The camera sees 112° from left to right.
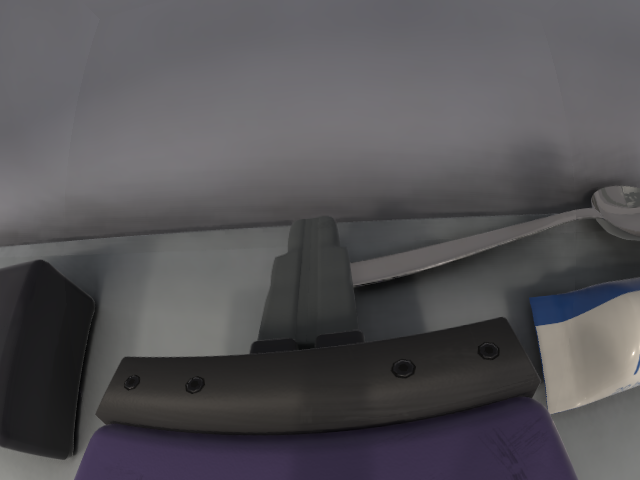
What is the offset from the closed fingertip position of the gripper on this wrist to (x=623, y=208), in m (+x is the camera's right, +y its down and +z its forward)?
(0.217, -0.024, 0.007)

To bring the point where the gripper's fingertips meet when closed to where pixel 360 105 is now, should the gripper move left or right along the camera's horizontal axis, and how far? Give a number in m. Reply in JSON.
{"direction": "right", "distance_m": 0.022}

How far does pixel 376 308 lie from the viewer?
15.8 centimetres

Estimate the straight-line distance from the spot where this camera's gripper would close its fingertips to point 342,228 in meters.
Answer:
0.04

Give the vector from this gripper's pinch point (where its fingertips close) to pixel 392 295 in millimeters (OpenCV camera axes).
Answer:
(38, 26, 7)

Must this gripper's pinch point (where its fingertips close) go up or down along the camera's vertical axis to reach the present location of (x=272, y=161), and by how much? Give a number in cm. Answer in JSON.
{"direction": "up", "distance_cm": 4.9}

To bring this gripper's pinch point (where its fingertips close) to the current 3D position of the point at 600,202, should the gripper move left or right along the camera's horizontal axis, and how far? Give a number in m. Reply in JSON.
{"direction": "right", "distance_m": 0.192}

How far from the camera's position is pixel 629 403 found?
0.10 metres

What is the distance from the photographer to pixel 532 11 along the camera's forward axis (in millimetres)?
101

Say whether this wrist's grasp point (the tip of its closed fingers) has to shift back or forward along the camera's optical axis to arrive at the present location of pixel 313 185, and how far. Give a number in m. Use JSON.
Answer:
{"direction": "forward", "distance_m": 0.053}

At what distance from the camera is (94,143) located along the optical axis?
178 millimetres

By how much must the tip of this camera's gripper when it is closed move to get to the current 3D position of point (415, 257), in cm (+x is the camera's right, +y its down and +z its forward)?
(5.0, 0.7, 1.0)

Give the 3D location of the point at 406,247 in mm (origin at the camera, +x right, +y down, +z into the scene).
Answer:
(48, 4, 176)

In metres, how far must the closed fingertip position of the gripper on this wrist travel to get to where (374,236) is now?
0.04

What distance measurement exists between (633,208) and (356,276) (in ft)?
0.69

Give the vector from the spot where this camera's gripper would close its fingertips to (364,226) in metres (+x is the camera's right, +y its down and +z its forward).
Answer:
(0.027, -0.010, 0.036)

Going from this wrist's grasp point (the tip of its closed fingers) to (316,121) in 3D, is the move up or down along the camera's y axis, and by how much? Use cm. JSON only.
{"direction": "up", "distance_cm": 6.5}

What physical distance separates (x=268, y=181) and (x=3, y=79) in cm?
20.8

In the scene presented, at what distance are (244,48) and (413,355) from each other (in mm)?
145

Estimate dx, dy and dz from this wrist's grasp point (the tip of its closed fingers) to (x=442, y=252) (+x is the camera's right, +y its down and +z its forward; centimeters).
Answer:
(6.4, 0.5, 0.6)
